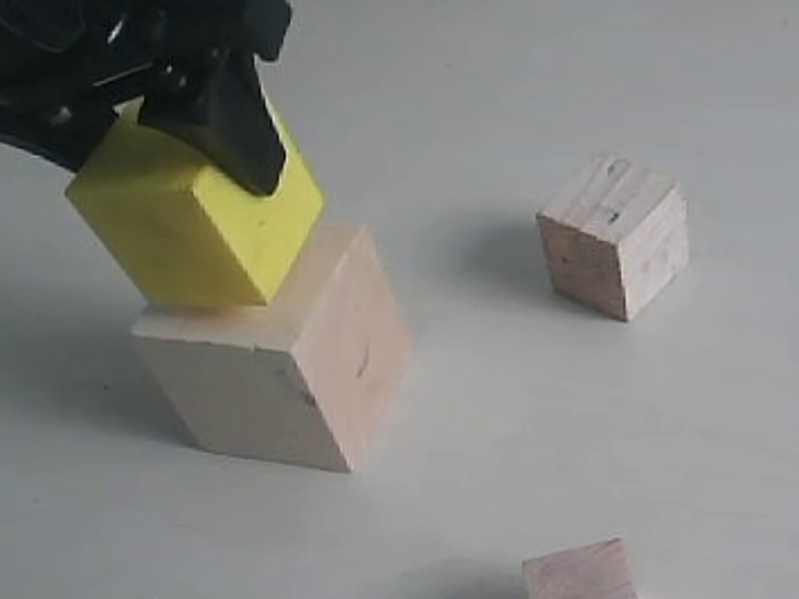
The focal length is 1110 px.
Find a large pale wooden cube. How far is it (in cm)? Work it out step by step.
Pixel: (289, 381)
Edges: (185, 422), (399, 315)
Apparent size = sqrt((399 - 185)^2 + (422 - 315)^2) = 239 px
Physical size: about 10.8 cm
Distance = focal length * physical size / apparent size = 1110 * 10.8 / 239 = 50.2 cm
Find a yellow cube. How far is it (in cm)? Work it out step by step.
Pixel: (199, 242)
Edges: (74, 205), (320, 213)
Apparent size = sqrt((320 - 74)^2 + (213 - 205)^2) = 246 px
Physical size: about 9.3 cm
Distance = focal length * physical size / apparent size = 1110 * 9.3 / 246 = 42.0 cm
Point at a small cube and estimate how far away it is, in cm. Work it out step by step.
Pixel: (613, 230)
Edges: (560, 292), (671, 181)
Apparent size = sqrt((671 - 560)^2 + (292 - 181)^2) = 157 px
Physical size: about 7.6 cm
Distance = focal length * physical size / apparent size = 1110 * 7.6 / 157 = 53.7 cm
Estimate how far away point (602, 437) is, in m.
0.487
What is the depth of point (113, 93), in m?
0.376
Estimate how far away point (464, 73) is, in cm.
68.8
